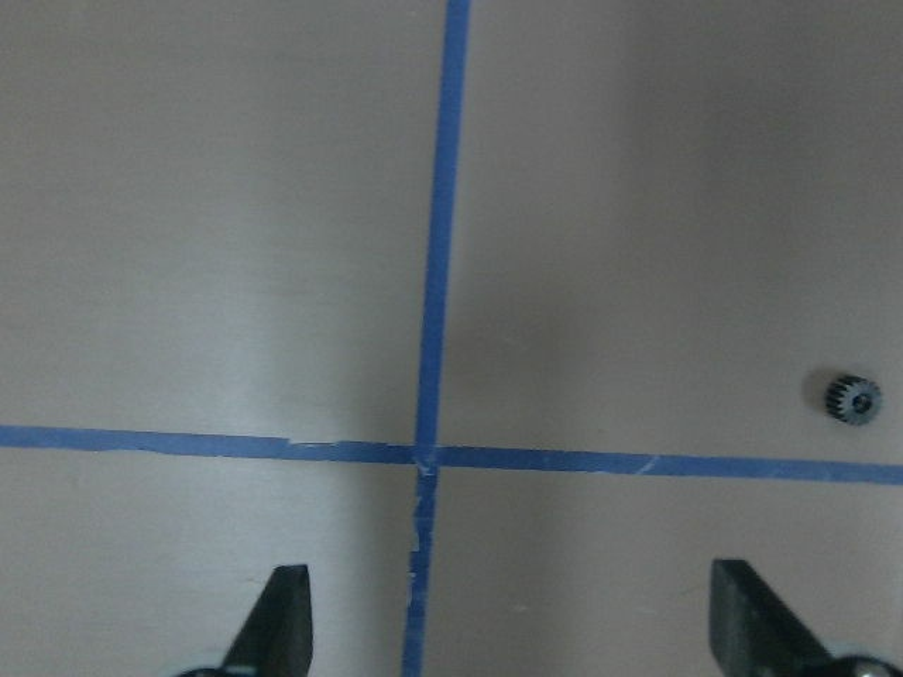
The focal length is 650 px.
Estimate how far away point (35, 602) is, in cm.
30.9
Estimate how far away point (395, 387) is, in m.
0.299
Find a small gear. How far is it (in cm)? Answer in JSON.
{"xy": [851, 398], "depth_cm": 30.2}
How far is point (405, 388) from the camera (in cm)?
29.9
